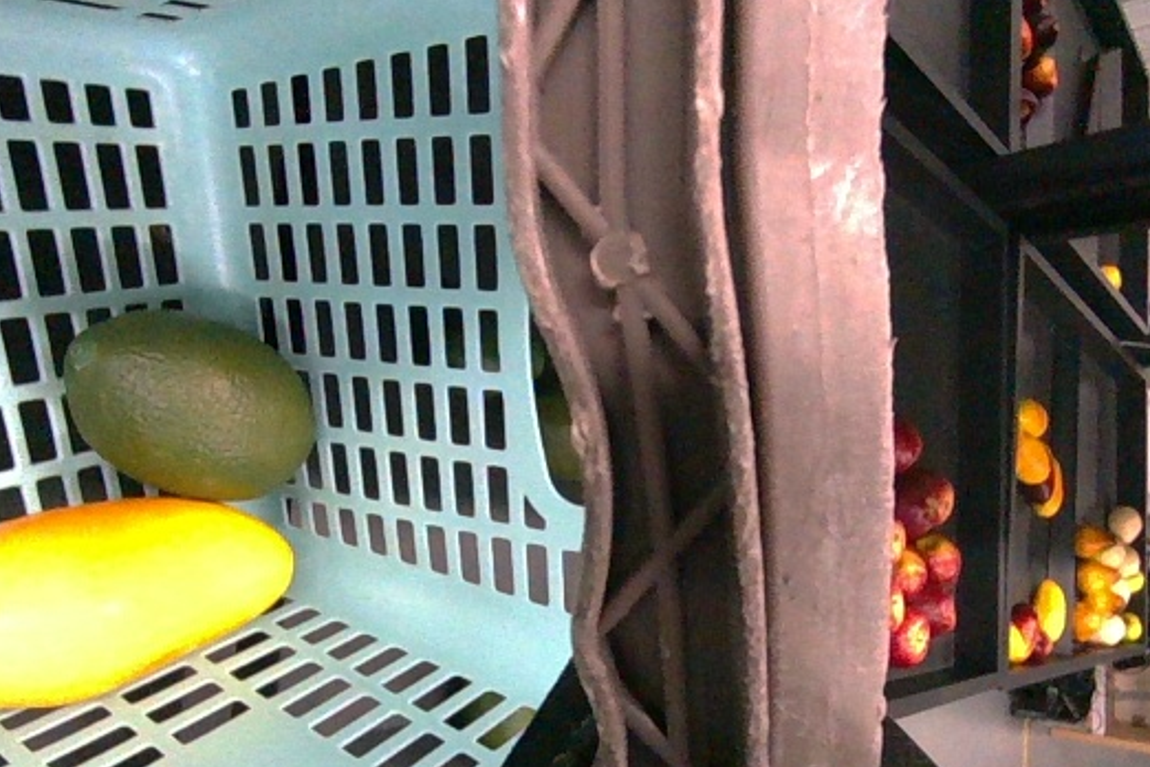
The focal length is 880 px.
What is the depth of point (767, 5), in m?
0.066
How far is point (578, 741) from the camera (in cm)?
7.7
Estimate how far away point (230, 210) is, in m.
0.317
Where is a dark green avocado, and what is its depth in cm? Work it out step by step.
Pixel: (190, 406)
Edge pixels: (169, 492), (207, 319)
Span in pixels = √((207 − 169)² + (492 − 319)²) = 177 px
Real span ≈ 5.7 cm
Distance from the camera = focal length × real span / span in pixels = 880 × 5.7 / 177 = 28.3 cm
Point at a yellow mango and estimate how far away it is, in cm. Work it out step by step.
Pixel: (87, 596)
Edge pixels: (88, 506), (118, 688)
Span in pixels = √((118 − 88)² + (688 − 506)²) = 184 px
Real span ≈ 5.6 cm
Distance from the camera = focal length × real span / span in pixels = 880 × 5.6 / 184 = 26.8 cm
